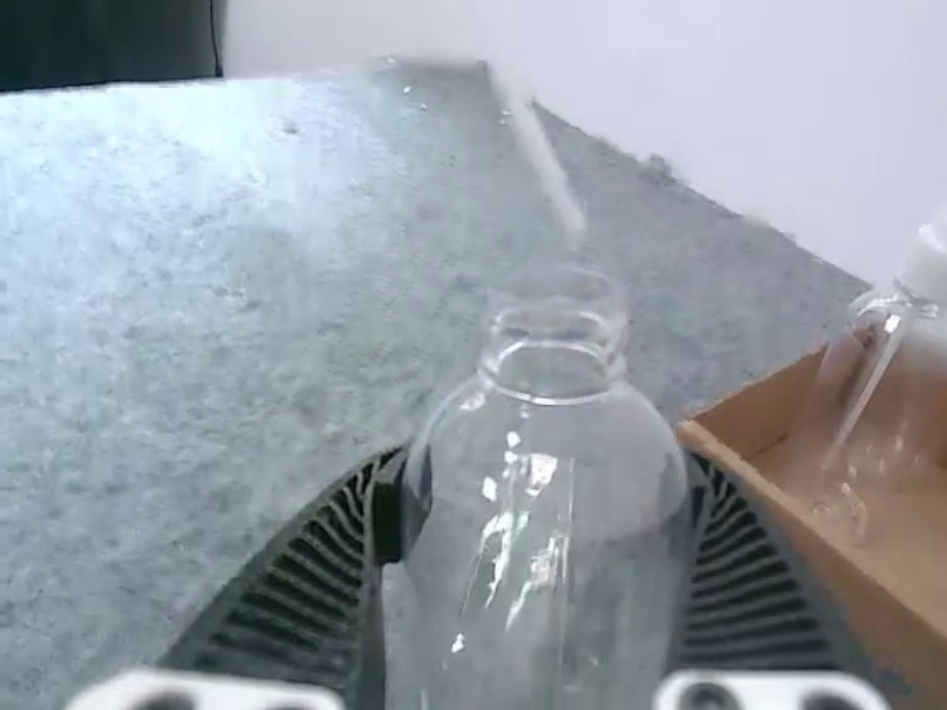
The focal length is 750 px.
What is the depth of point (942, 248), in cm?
24.7
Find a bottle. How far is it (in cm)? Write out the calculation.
Location: (548, 526)
Edge pixels: (403, 488), (687, 488)
Size in pixels = 687 - 403 = 284 px
Actual size ≈ 4.3 cm
Depth = focal length · actual size / size in pixels = 750 · 4.3 / 284 = 11.4 cm
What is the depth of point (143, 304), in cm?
36.0
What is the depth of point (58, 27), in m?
1.12
